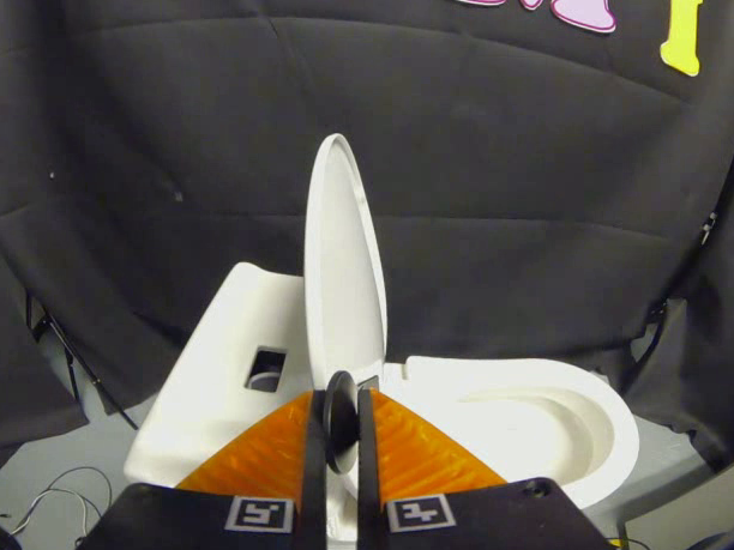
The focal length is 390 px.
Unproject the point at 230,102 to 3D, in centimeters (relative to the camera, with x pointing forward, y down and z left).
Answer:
(55.8, -32.1, 22.3)

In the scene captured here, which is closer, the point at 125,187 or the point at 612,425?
the point at 612,425

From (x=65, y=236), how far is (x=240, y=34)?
0.631 m

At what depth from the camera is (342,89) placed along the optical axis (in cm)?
57.3

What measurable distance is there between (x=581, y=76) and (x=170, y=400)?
0.864 meters

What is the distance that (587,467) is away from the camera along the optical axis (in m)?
0.502

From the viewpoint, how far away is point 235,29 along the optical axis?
0.482m

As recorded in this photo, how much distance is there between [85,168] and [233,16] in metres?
0.436

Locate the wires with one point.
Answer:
[30,518]

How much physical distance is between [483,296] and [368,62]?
0.617 m

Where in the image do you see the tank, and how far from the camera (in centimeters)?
(221, 364), 37.0 centimeters

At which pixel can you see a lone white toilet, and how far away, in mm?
(527, 425), 622 mm

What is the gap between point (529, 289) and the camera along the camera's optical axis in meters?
0.884

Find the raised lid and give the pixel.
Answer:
(346,269)

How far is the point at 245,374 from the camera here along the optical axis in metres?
0.370

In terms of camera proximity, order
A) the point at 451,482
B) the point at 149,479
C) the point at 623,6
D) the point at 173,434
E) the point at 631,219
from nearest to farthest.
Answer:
1. the point at 451,482
2. the point at 149,479
3. the point at 173,434
4. the point at 623,6
5. the point at 631,219

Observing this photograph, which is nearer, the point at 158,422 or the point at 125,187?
the point at 158,422

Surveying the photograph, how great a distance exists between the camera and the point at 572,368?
63.6cm

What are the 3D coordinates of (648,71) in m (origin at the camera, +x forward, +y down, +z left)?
(0.568, -0.473, -0.621)

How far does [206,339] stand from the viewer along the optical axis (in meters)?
0.394

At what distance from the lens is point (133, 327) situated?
2.826 ft
